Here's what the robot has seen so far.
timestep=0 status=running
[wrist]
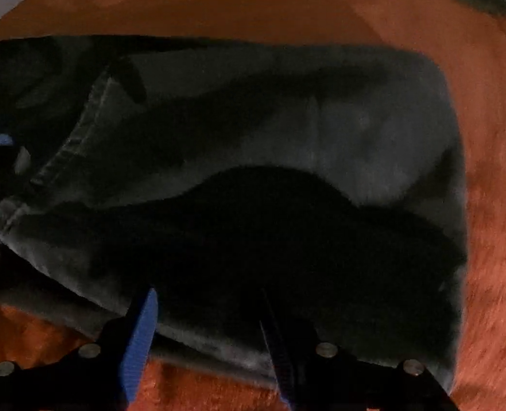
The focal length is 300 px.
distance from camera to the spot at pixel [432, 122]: 161 mm
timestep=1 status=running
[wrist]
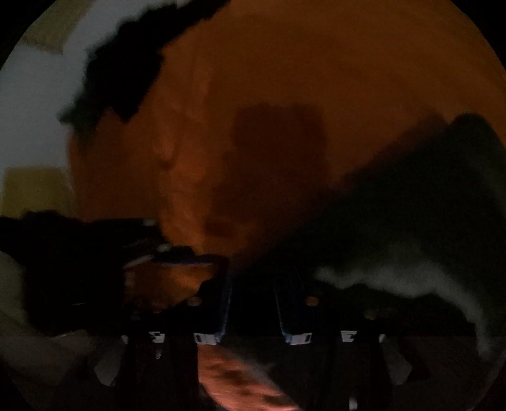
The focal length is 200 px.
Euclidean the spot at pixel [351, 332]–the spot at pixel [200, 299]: 75 mm
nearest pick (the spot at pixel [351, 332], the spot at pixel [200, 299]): The spot at pixel [351, 332]
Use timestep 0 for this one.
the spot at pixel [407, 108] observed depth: 164 mm
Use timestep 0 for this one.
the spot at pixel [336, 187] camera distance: 157 mm
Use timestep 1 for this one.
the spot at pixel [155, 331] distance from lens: 64 mm
